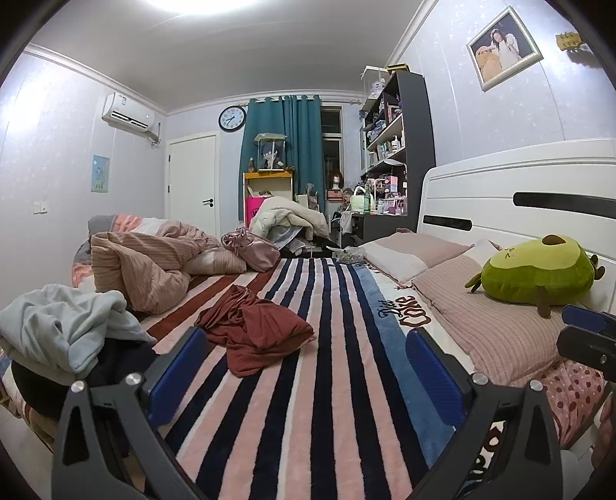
Relative to the camera, the spot at (x=204, y=71) sits at a depth of 6.6 ft.
Relative to the camera, the spot at (x=303, y=158) sits at a depth of 9.6 ft.
Relative to the camera, the spot at (x=169, y=379) sits at a depth of 0.2 ft.
Relative to the camera, the spot at (x=330, y=129) sits at a depth of 10.0 ft.
Relative to the camera, the spot at (x=401, y=111) sits at a depth of 4.8 ft.
Relative to the camera, the spot at (x=391, y=427) sits at a depth of 0.9 ft.
The camera is separated from the spot at (x=335, y=209) by 10.4 ft.
The direct distance between the spot at (x=169, y=379) and the spot at (x=391, y=427) works out to 1.1 ft.
